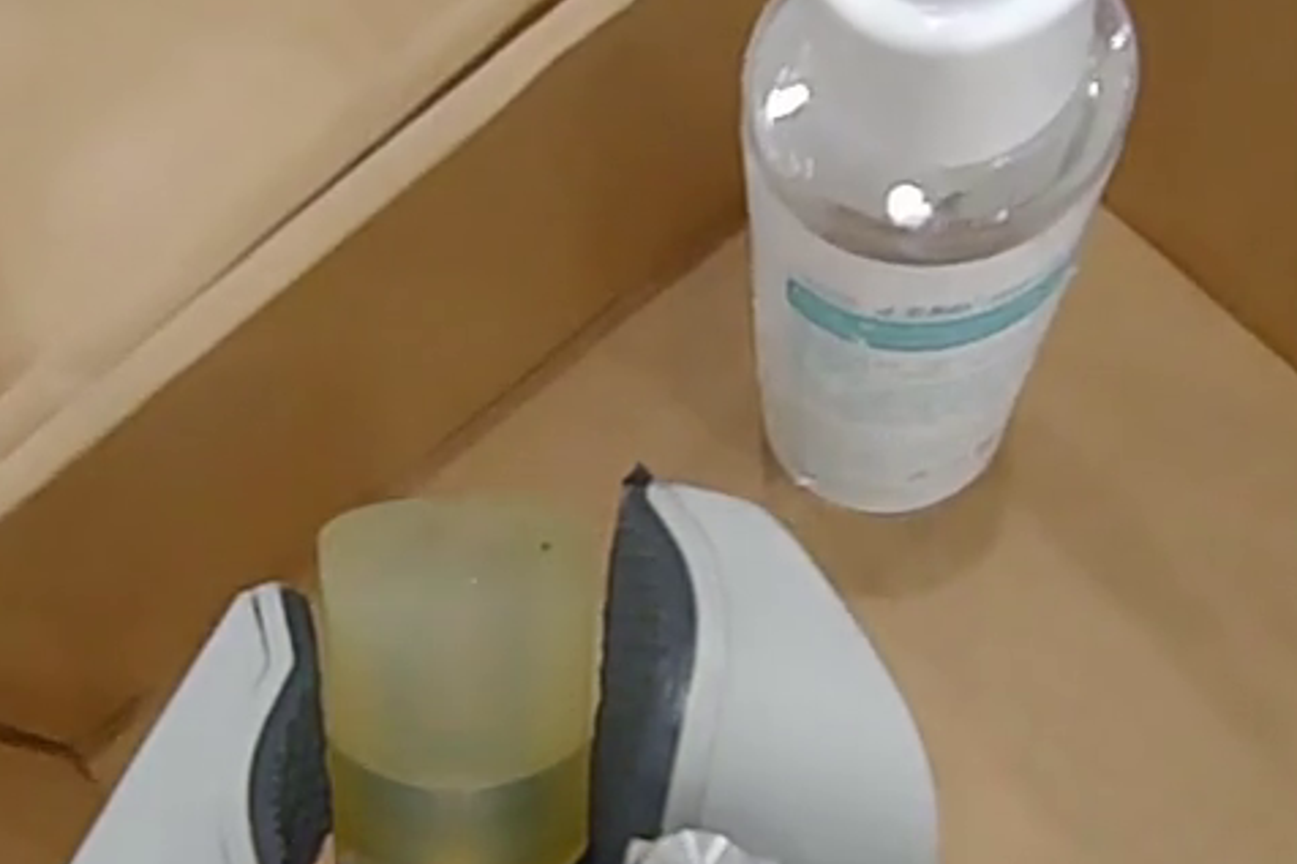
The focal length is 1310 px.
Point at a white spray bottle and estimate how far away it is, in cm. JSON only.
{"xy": [946, 64], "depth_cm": 11.2}
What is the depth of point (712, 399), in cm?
22.9
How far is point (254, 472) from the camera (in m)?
0.21
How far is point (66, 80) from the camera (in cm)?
28.6
